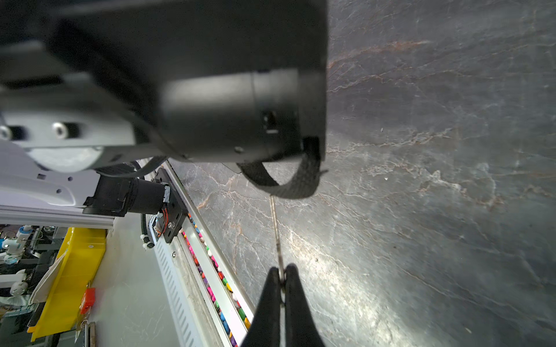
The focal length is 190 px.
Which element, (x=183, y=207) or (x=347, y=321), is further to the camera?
(x=183, y=207)

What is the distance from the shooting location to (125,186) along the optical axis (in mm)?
332

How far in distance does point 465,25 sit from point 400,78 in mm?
56

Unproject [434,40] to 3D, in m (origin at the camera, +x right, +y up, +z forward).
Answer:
(0.134, 0.104, 0.171)

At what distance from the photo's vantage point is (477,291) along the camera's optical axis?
11.9cm

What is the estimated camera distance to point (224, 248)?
27.3 centimetres

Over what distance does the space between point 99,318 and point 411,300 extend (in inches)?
27.91

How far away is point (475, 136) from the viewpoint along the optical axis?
0.14 metres

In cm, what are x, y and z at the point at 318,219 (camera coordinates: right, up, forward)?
(3.7, -5.0, 19.6)

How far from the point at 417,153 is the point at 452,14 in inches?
4.68

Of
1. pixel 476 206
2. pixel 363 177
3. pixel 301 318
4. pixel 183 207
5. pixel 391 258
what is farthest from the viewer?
pixel 183 207

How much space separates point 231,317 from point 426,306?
0.681 ft

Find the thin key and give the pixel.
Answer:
(276,228)

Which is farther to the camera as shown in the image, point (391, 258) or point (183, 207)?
point (183, 207)

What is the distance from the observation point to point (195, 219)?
1.127 ft

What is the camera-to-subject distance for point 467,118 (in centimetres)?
14.3

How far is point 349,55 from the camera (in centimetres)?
22.3

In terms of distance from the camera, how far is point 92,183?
281mm
